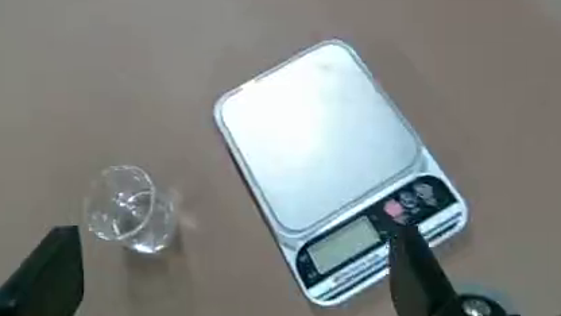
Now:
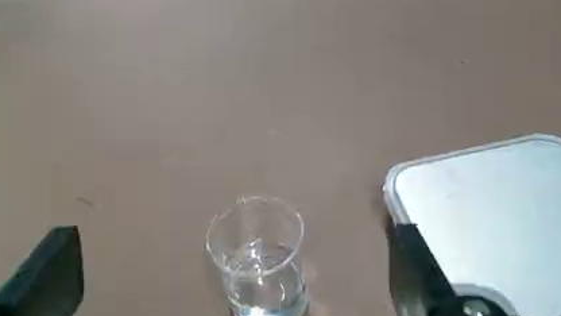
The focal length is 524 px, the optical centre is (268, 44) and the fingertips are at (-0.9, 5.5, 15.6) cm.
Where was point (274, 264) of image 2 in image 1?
[142, 211]
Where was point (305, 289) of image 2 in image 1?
[174, 208]
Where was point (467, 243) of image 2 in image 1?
[277, 153]
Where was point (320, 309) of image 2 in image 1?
[187, 220]
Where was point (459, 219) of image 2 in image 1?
[270, 134]
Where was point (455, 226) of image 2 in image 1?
[267, 141]
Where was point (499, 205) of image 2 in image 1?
[298, 116]
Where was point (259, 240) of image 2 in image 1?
[122, 193]
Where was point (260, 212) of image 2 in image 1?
[118, 178]
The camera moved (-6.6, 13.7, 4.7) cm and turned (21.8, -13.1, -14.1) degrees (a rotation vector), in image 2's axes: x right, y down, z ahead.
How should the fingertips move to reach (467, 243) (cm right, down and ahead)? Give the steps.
In image 1: (277, 153)
Lens distortion: small
With the camera's turn undone = (277, 153) rotated by (-21.8, 13.1, 14.1) degrees = (351, 412)
Shift in y = 412 - 243 = 169 px
Pixels from centre = 412 - 44 = 368 px
Depth = (focal length * move down - pixels from centre * move ahead) / shift = (524 * 13.7 - 368 * 4.7) / 169 = (7178.8 - 1729.6) / 169 = 5449.2 / 169 = 32.2 cm
Right of the camera ~ 12.3 cm
Down from the camera ~ 12.4 cm
From the fingertips = (right, down, depth) - fingertips = (12.3, 12.4, 32.2) - (-0.9, 5.5, 15.6) = (13.2, 6.9, 16.6) cm
Would closing now pinch that exact spot? no
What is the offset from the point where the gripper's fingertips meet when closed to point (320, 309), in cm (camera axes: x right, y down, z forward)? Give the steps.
In image 1: (187, 220)
Lens distortion: small
With the camera's turn undone = (187, 220) rotated by (-21.8, 13.1, 14.1) degrees = (226, 463)
Shift in y = 463 - 309 = 154 px
Pixels from centre = 463 - 44 = 419 px
Depth = (focal length * move down - pixels from centre * move ahead) / shift = (524 * 13.7 - 419 * 4.7) / 154 = (7178.8 - 1969.3) / 154 = 5209.5 / 154 = 33.8 cm
Right of the camera ~ 3.4 cm
Down from the camera ~ 17.3 cm
From the fingertips = (right, down, depth) - fingertips = (3.4, 17.3, 33.8) - (-0.9, 5.5, 15.6) = (4.3, 11.8, 18.2) cm
Would closing now pinch that exact spot? no
